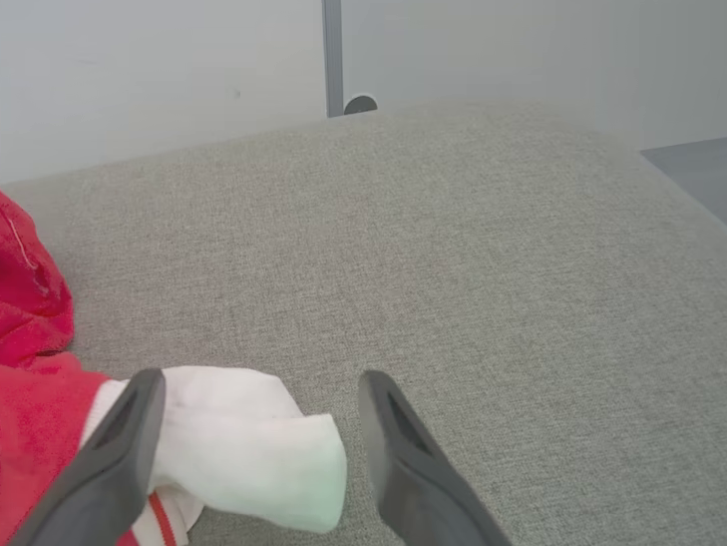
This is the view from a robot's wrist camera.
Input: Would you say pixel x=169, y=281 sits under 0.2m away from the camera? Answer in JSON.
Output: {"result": false}
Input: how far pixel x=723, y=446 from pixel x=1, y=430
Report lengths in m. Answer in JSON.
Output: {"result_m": 0.243}
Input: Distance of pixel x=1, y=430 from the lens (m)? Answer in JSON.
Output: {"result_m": 0.112}
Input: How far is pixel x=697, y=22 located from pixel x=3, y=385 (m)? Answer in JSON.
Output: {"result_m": 0.899}
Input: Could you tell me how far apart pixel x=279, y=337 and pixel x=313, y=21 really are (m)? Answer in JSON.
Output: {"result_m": 0.417}
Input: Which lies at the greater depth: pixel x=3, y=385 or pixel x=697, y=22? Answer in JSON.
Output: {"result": "pixel x=697, y=22"}
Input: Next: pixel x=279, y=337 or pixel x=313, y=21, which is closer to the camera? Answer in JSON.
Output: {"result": "pixel x=279, y=337"}
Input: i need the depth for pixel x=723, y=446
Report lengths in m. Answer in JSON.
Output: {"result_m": 0.203}
